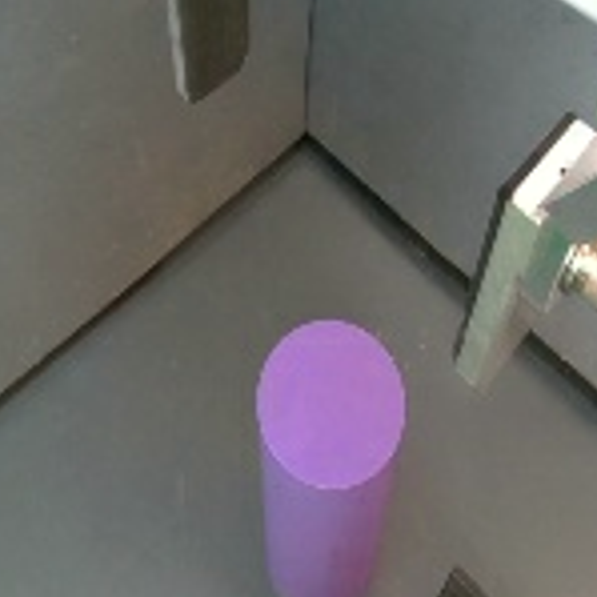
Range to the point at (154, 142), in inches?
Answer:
approximately 14.0 in
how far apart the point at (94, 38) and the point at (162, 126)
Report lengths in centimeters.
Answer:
approximately 5.0 cm
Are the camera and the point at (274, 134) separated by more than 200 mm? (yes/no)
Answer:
yes
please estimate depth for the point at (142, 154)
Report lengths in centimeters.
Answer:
approximately 35.2 cm
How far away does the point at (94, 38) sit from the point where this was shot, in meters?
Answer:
approximately 0.336 m
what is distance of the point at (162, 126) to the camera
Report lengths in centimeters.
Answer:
approximately 35.8 cm
